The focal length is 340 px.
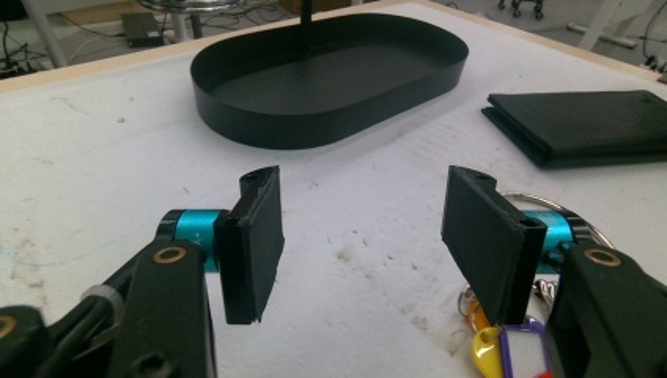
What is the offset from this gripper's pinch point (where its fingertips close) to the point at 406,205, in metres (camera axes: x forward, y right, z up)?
(0.108, 0.038, -0.003)

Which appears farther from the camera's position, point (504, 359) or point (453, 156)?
point (453, 156)

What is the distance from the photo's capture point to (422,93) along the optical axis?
0.311 meters

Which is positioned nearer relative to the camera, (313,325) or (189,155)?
(313,325)

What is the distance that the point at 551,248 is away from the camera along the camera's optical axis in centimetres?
7.6

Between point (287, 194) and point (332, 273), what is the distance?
0.064 meters

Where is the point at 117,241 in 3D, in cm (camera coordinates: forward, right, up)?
(18.3, -11.7, -2.8)

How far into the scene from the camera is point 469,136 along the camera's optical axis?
0.289 metres

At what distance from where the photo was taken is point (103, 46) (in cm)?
177.8

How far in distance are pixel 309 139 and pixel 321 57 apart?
0.167 meters

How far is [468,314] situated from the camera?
0.166m

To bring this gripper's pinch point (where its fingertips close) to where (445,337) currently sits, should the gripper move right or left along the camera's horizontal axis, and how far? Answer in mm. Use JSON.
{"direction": "right", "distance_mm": 43}

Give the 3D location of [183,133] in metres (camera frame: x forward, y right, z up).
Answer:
(0.258, -0.114, 0.042)

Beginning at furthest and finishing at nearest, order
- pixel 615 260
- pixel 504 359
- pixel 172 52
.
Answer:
pixel 172 52 → pixel 504 359 → pixel 615 260

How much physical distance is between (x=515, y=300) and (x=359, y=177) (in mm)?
166

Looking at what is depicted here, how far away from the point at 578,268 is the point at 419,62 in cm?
37.5

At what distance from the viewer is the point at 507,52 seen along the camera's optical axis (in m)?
0.447

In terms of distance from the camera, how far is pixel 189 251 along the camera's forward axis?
66 millimetres

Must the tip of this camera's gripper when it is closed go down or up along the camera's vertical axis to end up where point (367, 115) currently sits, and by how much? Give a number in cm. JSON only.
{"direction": "up", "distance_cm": 6.6}

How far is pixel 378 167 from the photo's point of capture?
24.7 cm

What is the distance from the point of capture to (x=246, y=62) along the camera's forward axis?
0.338m

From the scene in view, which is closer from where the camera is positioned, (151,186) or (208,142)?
(151,186)

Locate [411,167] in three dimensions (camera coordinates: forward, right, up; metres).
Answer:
(0.250, 0.057, 0.016)

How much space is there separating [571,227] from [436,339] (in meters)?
0.102

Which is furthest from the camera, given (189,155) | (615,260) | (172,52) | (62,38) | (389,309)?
(62,38)

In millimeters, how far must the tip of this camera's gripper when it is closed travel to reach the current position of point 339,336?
74

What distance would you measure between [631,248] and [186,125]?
0.318 m
